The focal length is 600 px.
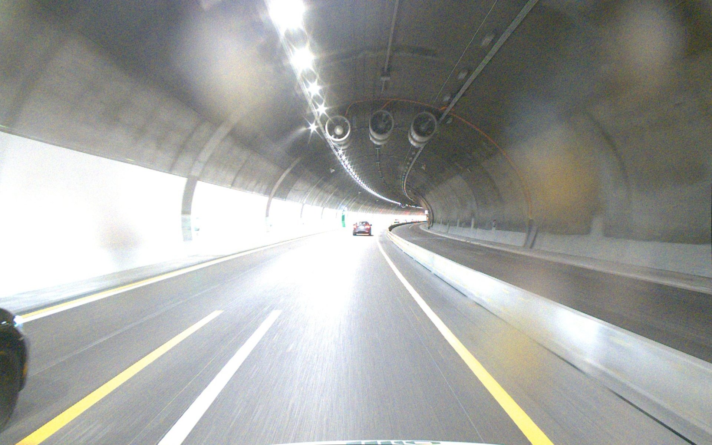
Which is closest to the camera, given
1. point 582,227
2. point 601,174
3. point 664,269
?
point 664,269

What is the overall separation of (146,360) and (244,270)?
11.4m

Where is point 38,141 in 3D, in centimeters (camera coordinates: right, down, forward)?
(-682, -156, 1261)

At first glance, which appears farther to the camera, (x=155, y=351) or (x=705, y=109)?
(x=705, y=109)

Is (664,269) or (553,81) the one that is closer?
(664,269)

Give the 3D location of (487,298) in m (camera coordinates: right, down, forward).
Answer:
(2.24, 1.35, 10.66)

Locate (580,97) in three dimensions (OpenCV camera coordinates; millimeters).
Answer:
(7752, -4099, 21242)

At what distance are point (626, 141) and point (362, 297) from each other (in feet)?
43.2

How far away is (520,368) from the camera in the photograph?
6273mm

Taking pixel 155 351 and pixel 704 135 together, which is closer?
pixel 155 351

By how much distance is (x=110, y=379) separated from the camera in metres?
5.65

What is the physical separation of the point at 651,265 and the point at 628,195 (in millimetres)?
3306

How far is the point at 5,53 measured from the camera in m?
10.3

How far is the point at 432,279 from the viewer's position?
51.2ft

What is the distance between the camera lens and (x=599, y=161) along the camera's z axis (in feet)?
77.1

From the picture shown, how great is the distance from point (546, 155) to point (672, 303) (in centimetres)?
1814

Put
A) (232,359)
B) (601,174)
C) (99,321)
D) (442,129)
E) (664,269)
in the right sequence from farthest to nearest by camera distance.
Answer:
(442,129) → (601,174) → (664,269) → (99,321) → (232,359)

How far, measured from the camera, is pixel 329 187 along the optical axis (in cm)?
7616

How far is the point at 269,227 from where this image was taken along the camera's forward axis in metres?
45.3

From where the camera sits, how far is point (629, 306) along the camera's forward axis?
10793 mm

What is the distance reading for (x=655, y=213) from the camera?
1991 cm

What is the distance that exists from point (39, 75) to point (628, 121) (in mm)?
17006

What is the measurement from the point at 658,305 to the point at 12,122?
41.7 feet
